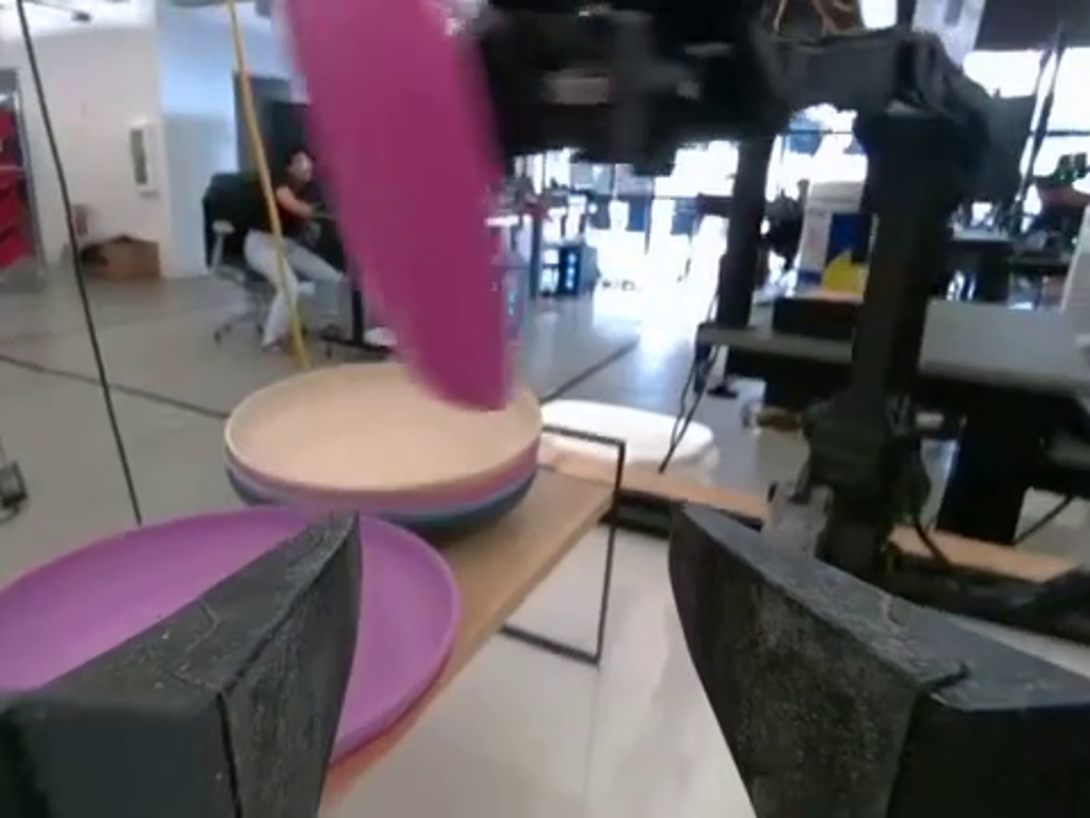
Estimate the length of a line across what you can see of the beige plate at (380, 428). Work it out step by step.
Physical size ≈ 20.0 cm
Opposite edges: (228, 427), (539, 427)
Apparent size = 539 - 228 = 311 px
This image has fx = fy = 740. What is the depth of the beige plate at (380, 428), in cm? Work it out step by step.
Distance = focal length × physical size / apparent size = 740 × 20.0 / 311 = 47.6 cm
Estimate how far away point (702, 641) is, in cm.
9.5
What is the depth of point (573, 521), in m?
0.467
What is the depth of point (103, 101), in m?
5.754
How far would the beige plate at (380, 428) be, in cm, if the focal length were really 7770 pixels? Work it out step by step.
Distance = focal length × physical size / apparent size = 7770 × 20.0 / 311 = 499.7 cm
